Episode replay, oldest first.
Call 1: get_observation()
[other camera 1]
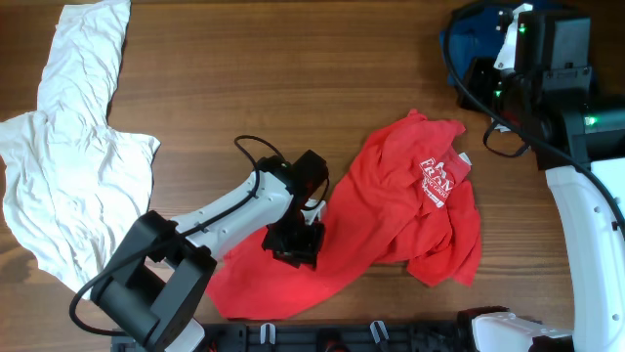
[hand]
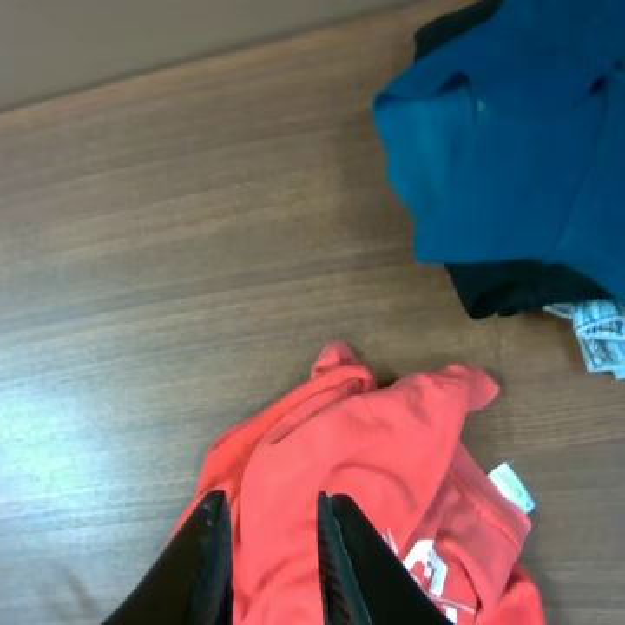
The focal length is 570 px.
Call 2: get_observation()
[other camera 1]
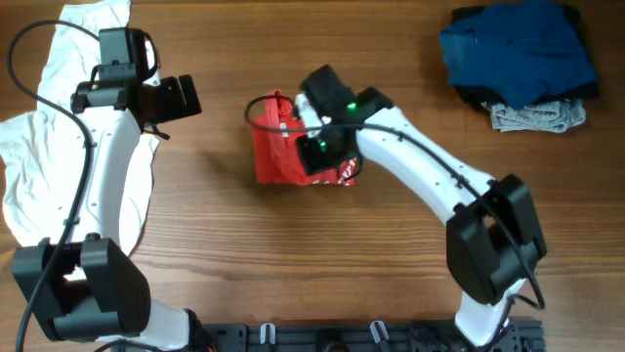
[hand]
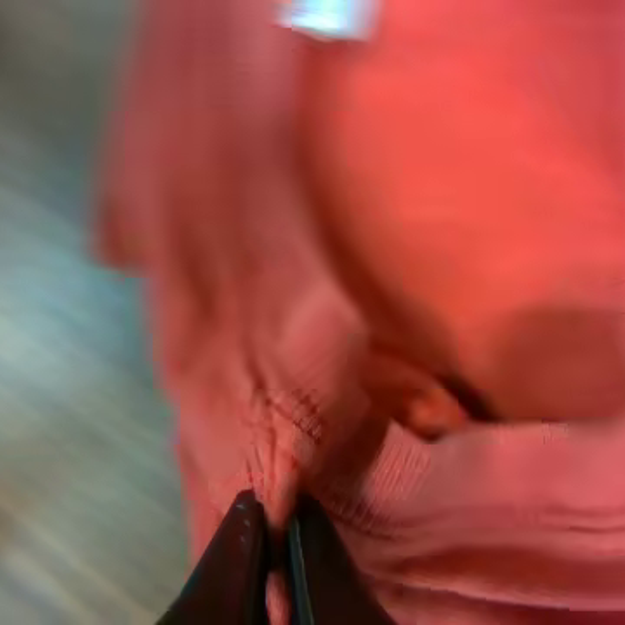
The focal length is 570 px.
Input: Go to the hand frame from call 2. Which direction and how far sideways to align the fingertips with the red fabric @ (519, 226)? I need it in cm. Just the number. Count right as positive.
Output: +5.7
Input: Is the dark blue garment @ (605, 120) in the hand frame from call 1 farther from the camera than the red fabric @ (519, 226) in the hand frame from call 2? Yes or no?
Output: Yes.
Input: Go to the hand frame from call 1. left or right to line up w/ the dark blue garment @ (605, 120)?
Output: right
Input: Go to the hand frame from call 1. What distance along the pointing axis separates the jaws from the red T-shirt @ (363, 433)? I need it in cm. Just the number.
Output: 19.9
